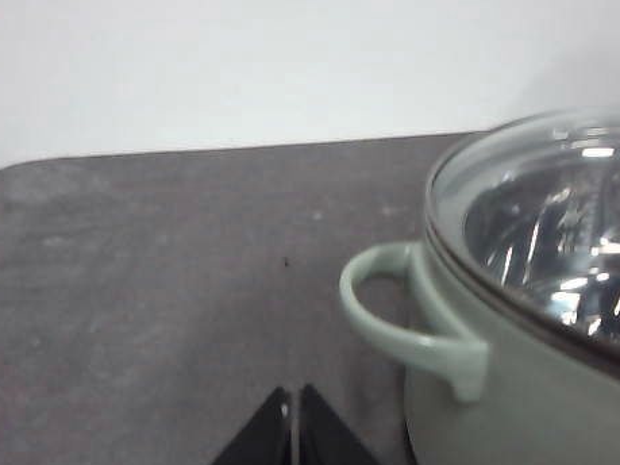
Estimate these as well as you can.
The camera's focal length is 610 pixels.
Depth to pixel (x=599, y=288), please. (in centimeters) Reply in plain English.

Pixel (x=599, y=288) lies at roughly 34.3 cm from the camera.

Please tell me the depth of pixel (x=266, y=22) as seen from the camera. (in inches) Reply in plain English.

The range from the camera to pixel (x=266, y=22) is 27.4 in.

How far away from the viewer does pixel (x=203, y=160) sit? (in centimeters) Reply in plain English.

The distance from the camera to pixel (x=203, y=160) is 73.1 cm.

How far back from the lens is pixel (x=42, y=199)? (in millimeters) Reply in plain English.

In camera coordinates, pixel (x=42, y=199) has a depth of 654 mm.

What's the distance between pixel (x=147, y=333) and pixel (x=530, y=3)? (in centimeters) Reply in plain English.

From pixel (x=147, y=333) to pixel (x=530, y=3) it is 55.0 cm.

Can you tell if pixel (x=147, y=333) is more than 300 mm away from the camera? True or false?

true

